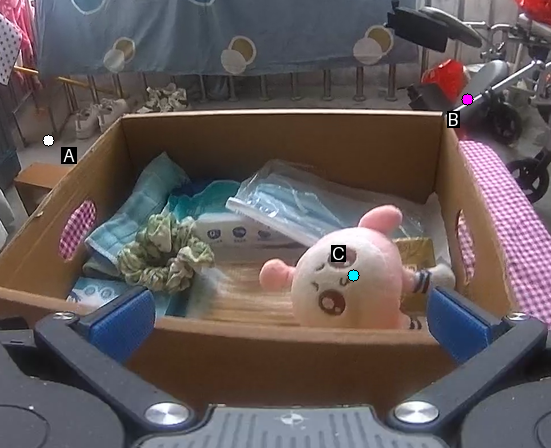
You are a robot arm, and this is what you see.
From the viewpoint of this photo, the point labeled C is 283 millimeters away.
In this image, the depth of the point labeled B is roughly 1024 millimeters.
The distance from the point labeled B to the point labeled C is 942 millimeters.
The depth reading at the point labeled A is 1686 millimeters.
